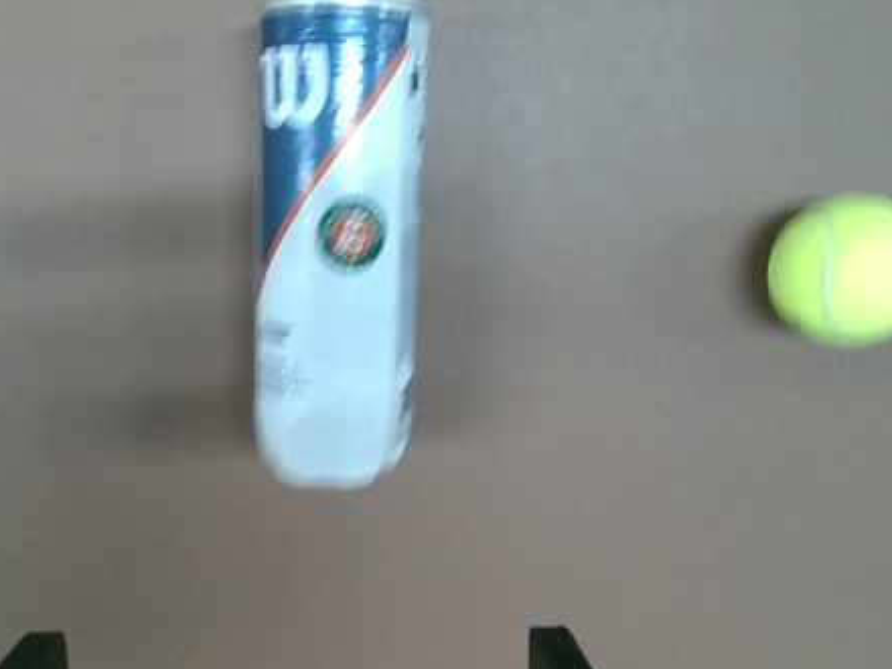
Question: Which gripper side, left or right, should face away from the ball for a sideways push, as the camera sees it?
a) right
b) left
Answer: b) left

Question: Where should a highlight box go to cover the ball, right or left?
a) left
b) right
Answer: b) right

